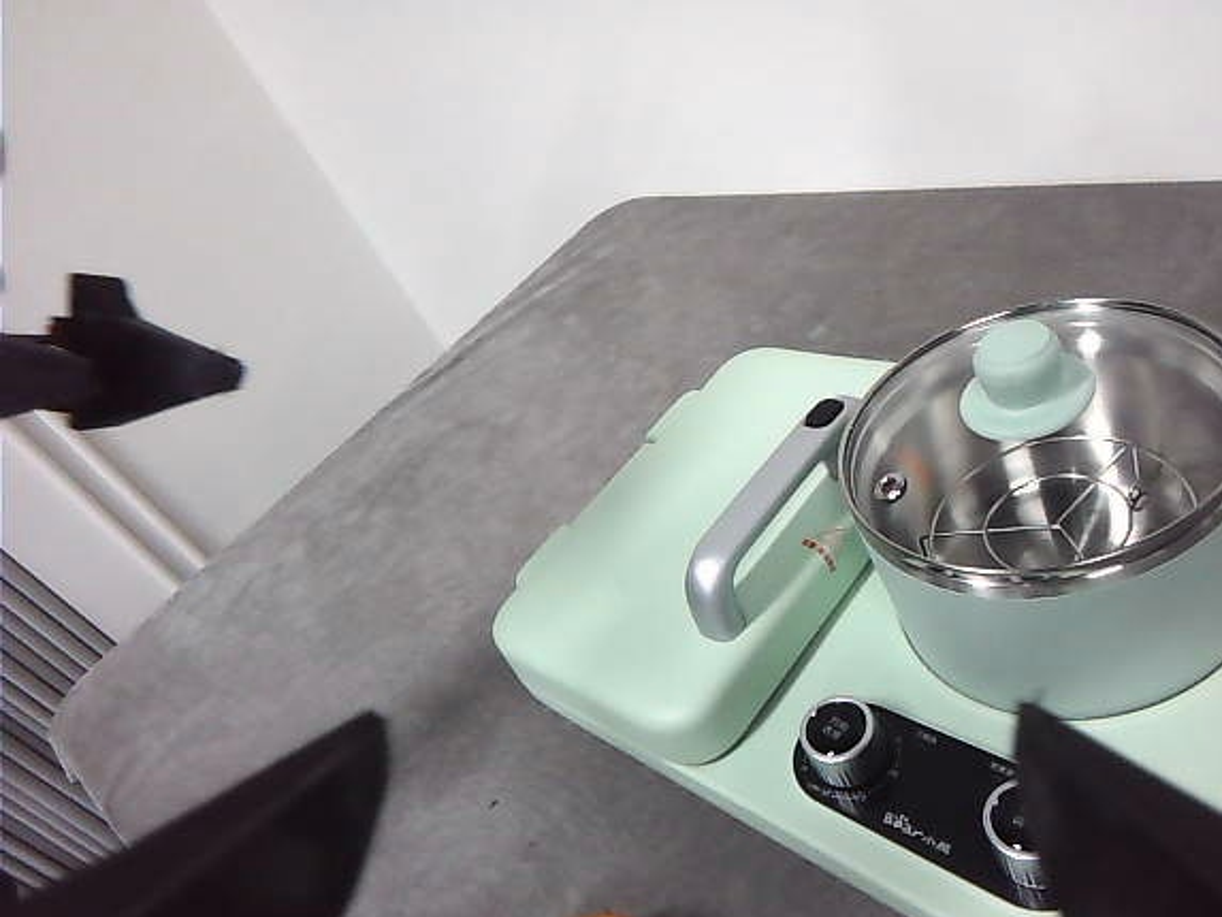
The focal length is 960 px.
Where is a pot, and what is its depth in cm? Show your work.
Pixel: (1063, 489)
Edge pixels: (989, 703), (1084, 300)
Size in pixels = sqrt((1084 - 989)^2 + (703 - 300)^2) = 414 px
Real size ≈ 17.1 cm
Depth = focal length * real size / size in pixels = 960 * 17.1 / 414 = 39.7 cm
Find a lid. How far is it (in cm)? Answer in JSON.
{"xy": [1054, 446], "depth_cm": 37.3}
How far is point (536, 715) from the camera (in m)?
0.581
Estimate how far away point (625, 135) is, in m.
1.048
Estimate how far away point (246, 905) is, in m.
0.091
